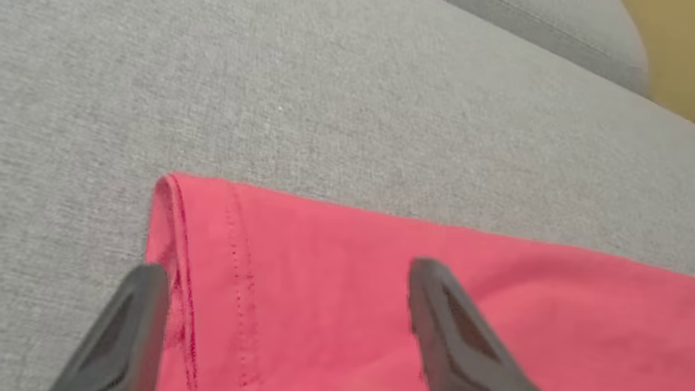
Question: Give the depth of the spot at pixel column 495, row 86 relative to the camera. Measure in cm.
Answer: Approx. 34.2 cm.

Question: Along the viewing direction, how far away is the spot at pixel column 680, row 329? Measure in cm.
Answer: Approx. 24.7 cm.

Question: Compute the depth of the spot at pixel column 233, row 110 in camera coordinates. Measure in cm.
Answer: Approx. 22.4 cm.

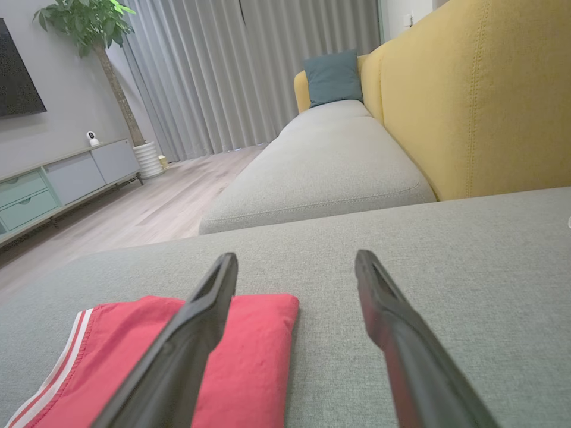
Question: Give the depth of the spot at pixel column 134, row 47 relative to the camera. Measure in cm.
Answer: Approx. 368.9 cm.

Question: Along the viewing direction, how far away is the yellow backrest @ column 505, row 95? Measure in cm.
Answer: Approx. 45.2 cm.

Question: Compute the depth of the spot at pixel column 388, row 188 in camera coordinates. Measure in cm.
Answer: Approx. 61.9 cm.

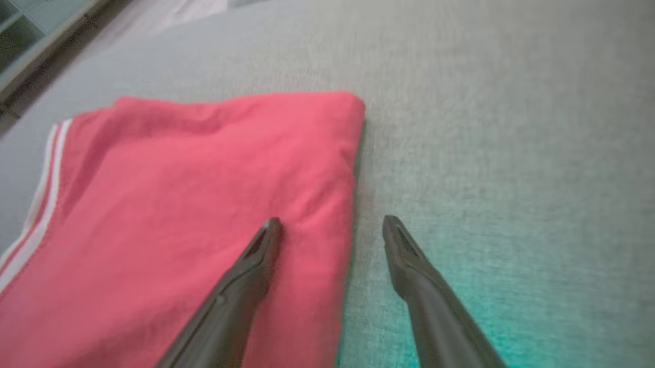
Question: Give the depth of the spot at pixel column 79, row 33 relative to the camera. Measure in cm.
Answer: Approx. 172.5 cm.

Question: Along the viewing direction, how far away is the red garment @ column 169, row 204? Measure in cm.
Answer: Approx. 11.7 cm.

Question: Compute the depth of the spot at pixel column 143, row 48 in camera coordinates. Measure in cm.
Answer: Approx. 32.2 cm.

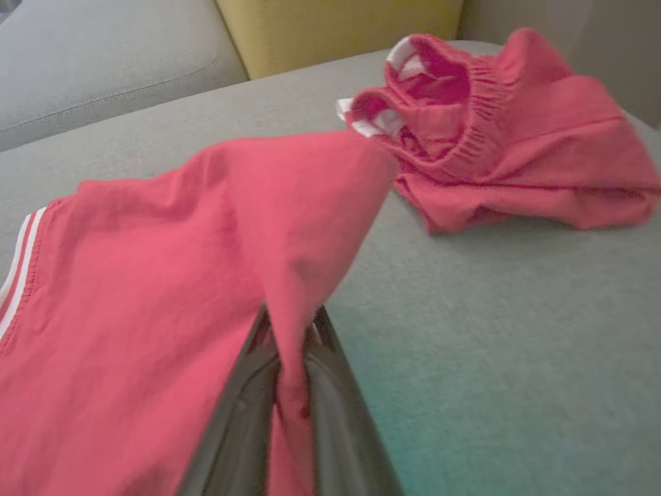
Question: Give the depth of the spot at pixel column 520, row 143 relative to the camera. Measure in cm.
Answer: Approx. 19.5 cm.

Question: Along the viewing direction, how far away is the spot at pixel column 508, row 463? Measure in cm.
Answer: Approx. 13.8 cm.

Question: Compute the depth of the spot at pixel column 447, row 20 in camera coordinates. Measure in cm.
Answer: Approx. 51.4 cm.

